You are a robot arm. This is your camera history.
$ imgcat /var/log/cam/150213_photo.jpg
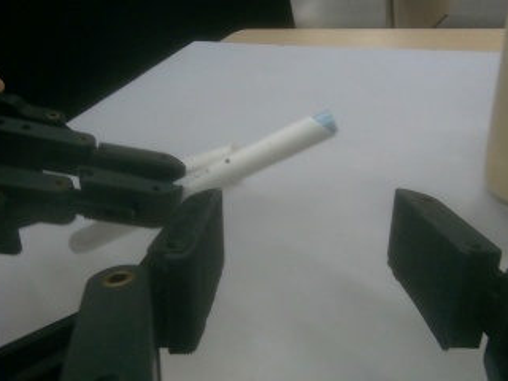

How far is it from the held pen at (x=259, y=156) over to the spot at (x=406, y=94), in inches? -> 7.9 in.
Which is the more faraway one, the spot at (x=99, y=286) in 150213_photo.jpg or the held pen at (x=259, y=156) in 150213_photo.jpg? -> The held pen at (x=259, y=156) in 150213_photo.jpg.
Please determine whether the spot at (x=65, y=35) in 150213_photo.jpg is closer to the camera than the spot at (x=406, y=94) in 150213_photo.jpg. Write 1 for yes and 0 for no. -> 0
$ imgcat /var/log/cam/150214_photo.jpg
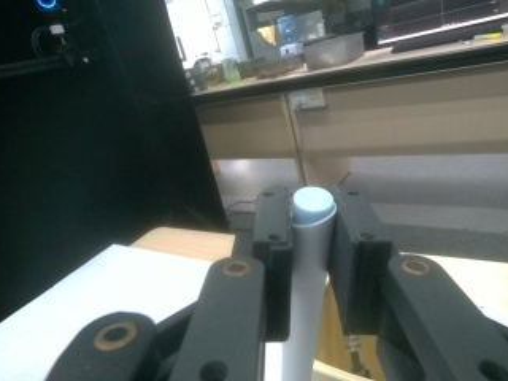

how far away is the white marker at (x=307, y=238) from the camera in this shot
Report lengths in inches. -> 3.7 in.
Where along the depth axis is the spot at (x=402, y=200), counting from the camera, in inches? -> 72.9 in.
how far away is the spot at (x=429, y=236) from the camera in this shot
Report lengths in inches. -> 60.1 in.
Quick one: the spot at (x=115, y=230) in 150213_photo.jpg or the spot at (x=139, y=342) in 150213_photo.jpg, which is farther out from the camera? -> The spot at (x=115, y=230) in 150213_photo.jpg.
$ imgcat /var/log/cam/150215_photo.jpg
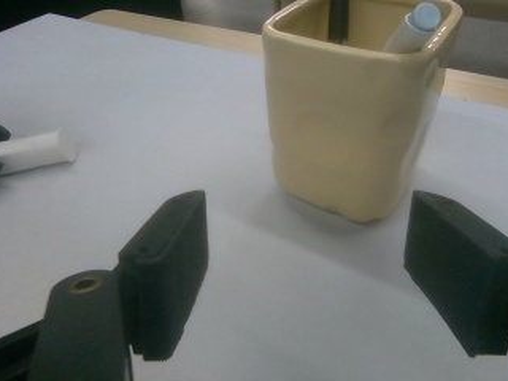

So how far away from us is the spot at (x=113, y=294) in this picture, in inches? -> 2.5 in.
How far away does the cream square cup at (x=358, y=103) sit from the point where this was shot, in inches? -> 6.0 in.
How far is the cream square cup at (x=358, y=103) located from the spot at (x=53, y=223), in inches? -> 8.4 in.
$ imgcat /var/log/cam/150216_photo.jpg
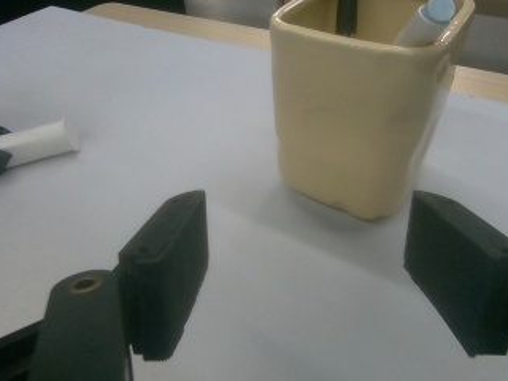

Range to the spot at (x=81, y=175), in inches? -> 10.6 in.
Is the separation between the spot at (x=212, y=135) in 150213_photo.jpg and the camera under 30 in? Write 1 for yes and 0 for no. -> 1
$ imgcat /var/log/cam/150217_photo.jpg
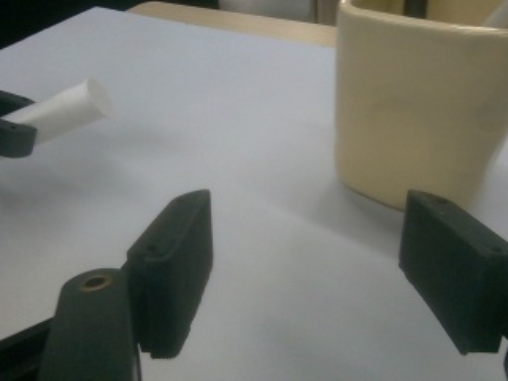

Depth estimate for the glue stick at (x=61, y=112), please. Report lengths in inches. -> 8.8 in.
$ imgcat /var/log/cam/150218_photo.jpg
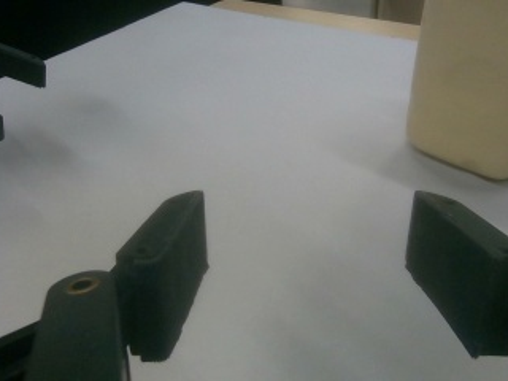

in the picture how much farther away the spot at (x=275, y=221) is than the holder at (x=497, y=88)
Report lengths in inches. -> 1.9 in.
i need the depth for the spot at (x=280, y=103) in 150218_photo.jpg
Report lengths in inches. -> 12.6 in.
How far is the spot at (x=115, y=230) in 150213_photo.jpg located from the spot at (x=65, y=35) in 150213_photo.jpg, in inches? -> 38.8 in.
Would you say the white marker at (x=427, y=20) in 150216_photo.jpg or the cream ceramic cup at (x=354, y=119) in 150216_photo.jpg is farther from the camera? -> The cream ceramic cup.
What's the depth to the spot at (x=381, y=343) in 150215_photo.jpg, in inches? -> 6.5 in.
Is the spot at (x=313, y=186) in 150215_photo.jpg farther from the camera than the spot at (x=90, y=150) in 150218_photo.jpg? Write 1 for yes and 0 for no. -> 0
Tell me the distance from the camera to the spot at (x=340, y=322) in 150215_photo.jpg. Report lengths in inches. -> 6.9 in.
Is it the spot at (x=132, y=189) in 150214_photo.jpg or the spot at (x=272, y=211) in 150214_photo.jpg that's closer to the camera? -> The spot at (x=272, y=211) in 150214_photo.jpg.
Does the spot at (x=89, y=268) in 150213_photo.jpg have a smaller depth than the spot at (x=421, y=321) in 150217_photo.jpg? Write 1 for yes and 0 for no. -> 0
